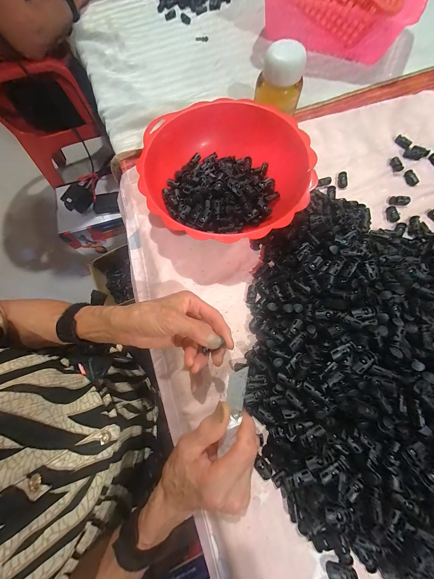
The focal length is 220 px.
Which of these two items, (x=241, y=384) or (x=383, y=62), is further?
(x=383, y=62)

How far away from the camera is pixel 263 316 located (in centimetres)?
30.1

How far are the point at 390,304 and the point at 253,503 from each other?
0.890 feet

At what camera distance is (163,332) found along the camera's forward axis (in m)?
0.234

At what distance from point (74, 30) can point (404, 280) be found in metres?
0.882

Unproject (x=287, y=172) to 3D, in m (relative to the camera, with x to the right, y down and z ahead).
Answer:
(0.108, -0.182, 0.333)

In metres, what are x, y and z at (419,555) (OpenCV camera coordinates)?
(0.180, 0.237, 0.197)

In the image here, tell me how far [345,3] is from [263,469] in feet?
2.497

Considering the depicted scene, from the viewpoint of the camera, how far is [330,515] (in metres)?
0.217

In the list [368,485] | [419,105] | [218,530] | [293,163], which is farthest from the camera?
[419,105]

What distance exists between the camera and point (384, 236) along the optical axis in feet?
1.042

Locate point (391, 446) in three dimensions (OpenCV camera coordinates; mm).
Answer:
(174, 156, 219)

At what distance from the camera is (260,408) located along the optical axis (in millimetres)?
254

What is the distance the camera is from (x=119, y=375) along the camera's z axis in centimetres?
36.0

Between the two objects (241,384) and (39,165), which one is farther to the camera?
(39,165)

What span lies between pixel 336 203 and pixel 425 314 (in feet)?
0.630

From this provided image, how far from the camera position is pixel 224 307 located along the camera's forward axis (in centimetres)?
31.1

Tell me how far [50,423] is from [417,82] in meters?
0.843

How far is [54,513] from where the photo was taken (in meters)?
0.198

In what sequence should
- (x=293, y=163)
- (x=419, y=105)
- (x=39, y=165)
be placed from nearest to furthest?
(x=293, y=163), (x=419, y=105), (x=39, y=165)

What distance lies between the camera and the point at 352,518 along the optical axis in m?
0.217

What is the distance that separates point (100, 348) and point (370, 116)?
0.622 metres

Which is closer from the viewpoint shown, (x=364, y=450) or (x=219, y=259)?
(x=364, y=450)
